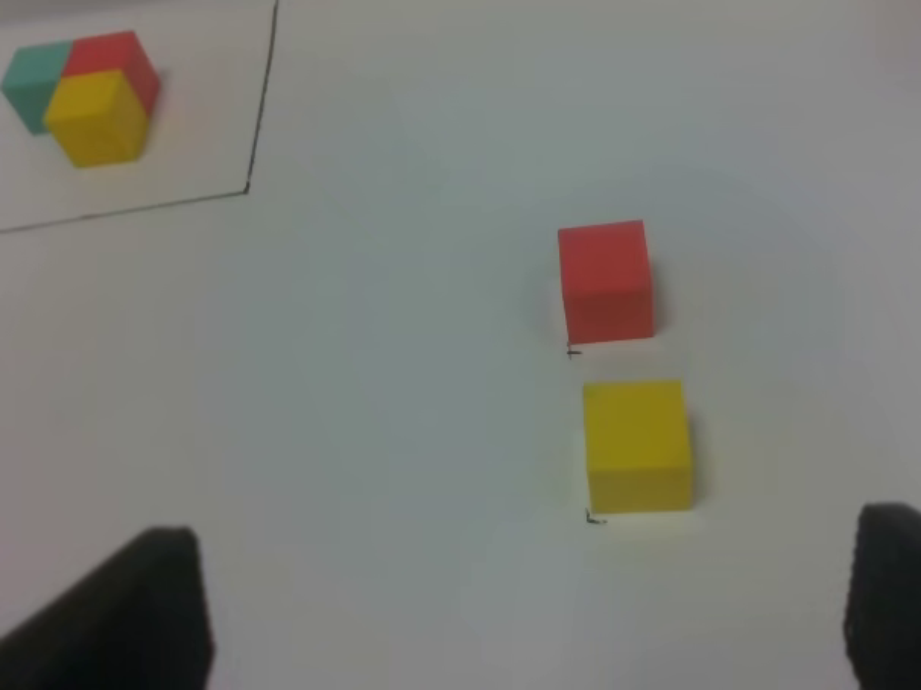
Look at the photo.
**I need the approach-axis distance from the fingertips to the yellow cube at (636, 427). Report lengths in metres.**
Still 0.220 m.

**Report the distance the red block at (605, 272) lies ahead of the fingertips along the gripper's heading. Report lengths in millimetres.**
290 mm forward.

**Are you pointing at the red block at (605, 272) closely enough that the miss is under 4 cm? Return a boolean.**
False

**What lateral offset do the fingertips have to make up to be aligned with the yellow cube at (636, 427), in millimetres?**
That's 57 mm right.

